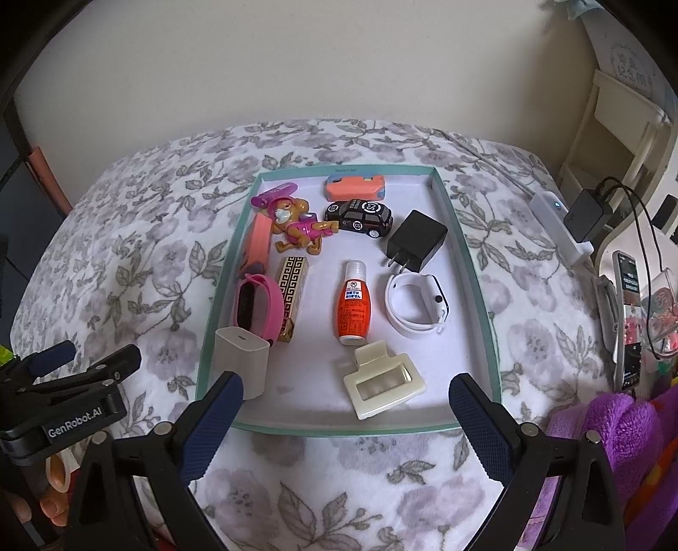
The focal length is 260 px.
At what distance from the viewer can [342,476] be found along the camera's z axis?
0.533ft

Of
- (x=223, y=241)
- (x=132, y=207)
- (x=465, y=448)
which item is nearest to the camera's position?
(x=465, y=448)

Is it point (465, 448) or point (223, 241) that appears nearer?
point (465, 448)

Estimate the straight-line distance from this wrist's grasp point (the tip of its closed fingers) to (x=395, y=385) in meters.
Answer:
0.060

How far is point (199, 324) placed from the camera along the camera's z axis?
9.14 inches

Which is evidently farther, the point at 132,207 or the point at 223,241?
the point at 132,207

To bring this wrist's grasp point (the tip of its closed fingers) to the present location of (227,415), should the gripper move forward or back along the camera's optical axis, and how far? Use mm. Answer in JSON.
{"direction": "back", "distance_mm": 41}

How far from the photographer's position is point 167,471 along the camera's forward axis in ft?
0.151

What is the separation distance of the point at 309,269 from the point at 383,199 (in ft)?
0.434

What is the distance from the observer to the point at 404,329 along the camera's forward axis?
20.2 centimetres

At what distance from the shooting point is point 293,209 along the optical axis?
0.837 feet

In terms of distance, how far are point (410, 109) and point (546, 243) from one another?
14.25 inches

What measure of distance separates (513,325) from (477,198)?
0.614 ft

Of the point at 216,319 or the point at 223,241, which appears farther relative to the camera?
the point at 223,241

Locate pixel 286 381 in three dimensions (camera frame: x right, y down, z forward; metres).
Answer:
(-0.047, 0.067, 0.200)

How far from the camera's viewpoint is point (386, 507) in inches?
5.77

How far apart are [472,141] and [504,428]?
51.3cm

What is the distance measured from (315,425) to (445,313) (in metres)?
0.132

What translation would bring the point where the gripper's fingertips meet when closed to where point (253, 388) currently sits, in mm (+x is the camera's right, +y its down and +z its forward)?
(-67, 29, 45)

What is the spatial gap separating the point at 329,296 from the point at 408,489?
17.9cm

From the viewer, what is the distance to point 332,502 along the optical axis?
15.1 cm

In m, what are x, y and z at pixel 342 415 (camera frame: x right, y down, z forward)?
(-0.001, 0.089, 0.186)

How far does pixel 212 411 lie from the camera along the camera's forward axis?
0.078 m

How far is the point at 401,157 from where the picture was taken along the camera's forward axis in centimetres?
35.3

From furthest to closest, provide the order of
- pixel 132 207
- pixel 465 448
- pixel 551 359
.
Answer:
pixel 132 207 → pixel 551 359 → pixel 465 448

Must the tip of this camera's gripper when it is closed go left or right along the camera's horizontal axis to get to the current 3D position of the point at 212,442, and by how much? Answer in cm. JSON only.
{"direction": "left", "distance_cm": 4.8}

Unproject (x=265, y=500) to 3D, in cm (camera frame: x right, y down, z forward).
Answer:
(-6.1, 15.8, 15.1)
